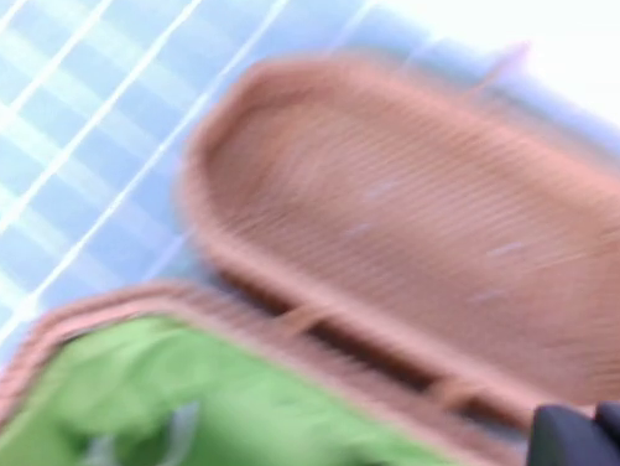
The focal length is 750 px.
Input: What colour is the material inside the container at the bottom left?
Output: Bright green
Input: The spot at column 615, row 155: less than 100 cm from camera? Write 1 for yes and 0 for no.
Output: 1
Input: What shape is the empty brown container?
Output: It is a long shape with rounded or angled corners.
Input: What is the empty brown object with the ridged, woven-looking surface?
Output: A basket
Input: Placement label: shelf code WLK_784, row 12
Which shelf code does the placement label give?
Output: WLK_784
